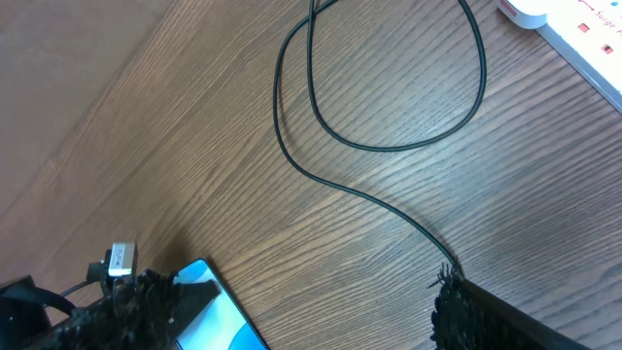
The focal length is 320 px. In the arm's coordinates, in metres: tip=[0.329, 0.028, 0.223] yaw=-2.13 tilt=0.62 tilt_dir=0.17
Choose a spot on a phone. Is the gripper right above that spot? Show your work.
Phone: pixel (221, 330)
Spot straight below the gripper: (413, 214)
Gap right in the picture ≈ -0.235 m
Gap up in the picture ≈ -0.160 m
Picture right, in the arm's axes = (cos(yaw), sin(yaw)) = (cos(-2.13), sin(-2.13)) = (-0.531, -0.848)
Picture up, in the arm's axes = (-sin(yaw), cos(yaw)) = (0.848, -0.531)
Move = gap right × picture right + gap up × picture up = -0.235 × (-0.531, -0.848) + (-0.160) × (0.848, -0.531) = (-0.011, 0.284) m
Goal = tip + move = (0.329, 0.028) + (-0.011, 0.284) = (0.318, 0.312) m
Distance to move = √((-0.011)² + 0.284²) = 0.284 m
Lined up (within 0.02 m)? 0.284 ≥ 0.02, so no
